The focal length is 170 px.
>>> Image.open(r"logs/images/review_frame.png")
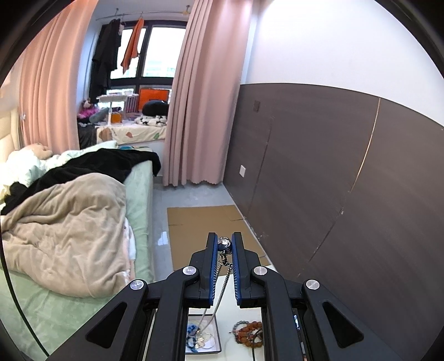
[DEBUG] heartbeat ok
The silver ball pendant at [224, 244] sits 11 cm from the camera.
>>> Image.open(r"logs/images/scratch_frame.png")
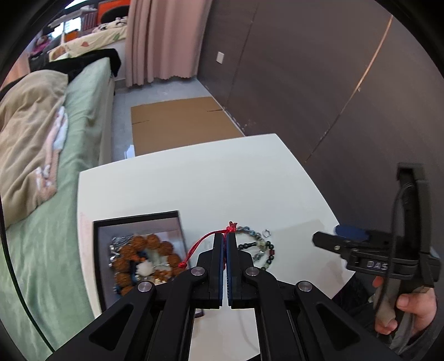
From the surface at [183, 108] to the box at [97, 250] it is 122 cm.
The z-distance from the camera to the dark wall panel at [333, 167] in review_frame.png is 69 cm.
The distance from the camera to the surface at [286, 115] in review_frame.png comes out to 98 cm.
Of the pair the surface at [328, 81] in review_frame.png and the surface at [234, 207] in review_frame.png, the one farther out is the surface at [234, 207] in review_frame.png.
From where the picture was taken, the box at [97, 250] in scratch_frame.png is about 14 cm away.
